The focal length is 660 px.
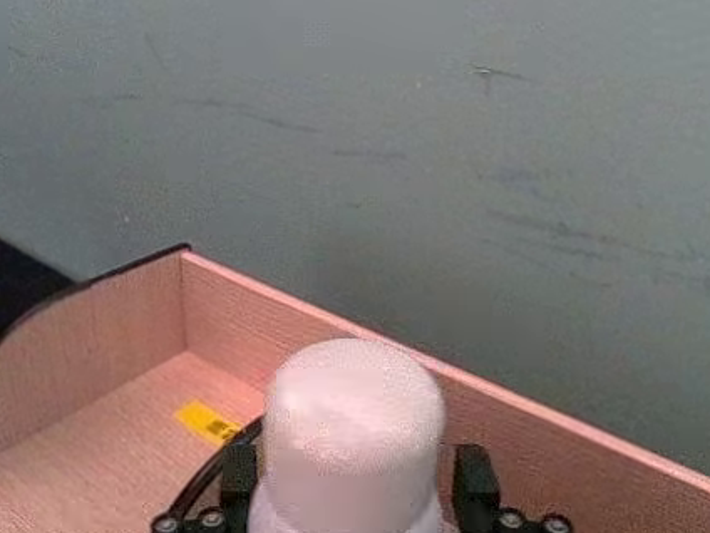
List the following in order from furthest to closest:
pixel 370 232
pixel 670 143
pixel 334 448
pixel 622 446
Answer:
pixel 370 232 → pixel 670 143 → pixel 622 446 → pixel 334 448

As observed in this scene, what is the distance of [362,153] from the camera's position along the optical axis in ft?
1.085

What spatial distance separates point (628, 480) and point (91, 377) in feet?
0.700

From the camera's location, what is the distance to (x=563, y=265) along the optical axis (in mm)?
288

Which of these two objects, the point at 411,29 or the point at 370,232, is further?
the point at 370,232

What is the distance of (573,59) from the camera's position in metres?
0.254

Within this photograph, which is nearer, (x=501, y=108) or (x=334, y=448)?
(x=334, y=448)

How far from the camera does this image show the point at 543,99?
0.267m

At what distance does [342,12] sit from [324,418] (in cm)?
23.5

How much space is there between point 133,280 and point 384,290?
0.133 meters

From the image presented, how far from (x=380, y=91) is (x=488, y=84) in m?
0.055

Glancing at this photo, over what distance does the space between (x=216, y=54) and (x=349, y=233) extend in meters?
0.127

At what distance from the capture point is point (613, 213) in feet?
0.875

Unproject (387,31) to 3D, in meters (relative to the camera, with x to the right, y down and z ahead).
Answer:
(0.015, -0.106, 0.297)

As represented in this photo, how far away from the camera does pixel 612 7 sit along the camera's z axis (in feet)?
0.785

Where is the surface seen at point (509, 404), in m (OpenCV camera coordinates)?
(0.050, 0.045, 0.217)

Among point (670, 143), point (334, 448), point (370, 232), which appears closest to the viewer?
point (334, 448)

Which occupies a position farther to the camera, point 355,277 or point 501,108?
point 355,277

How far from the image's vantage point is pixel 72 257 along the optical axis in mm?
554

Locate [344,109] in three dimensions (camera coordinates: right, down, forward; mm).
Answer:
(-6, -78, 327)

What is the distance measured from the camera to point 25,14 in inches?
18.38

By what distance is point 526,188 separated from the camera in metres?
0.285

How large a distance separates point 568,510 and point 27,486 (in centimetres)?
19.4
